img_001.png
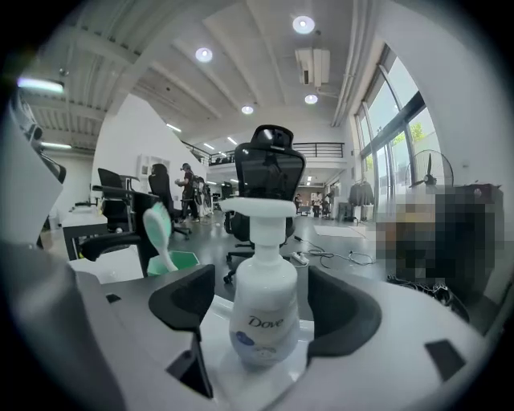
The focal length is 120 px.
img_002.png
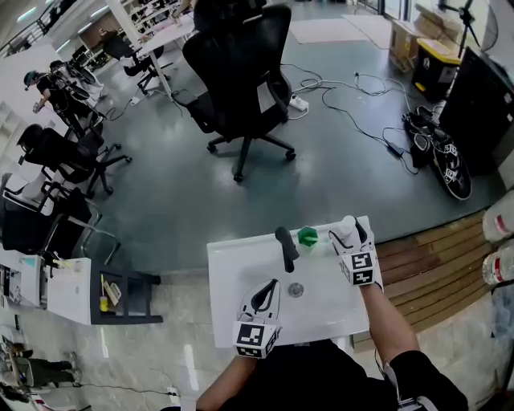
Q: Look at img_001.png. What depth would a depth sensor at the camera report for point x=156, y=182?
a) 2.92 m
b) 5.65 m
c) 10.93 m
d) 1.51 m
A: d
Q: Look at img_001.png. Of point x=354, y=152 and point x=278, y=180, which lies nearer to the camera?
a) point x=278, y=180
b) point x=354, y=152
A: a
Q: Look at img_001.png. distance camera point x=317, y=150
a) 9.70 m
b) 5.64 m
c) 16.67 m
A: b
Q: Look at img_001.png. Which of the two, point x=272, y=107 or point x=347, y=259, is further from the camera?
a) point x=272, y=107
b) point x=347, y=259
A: a
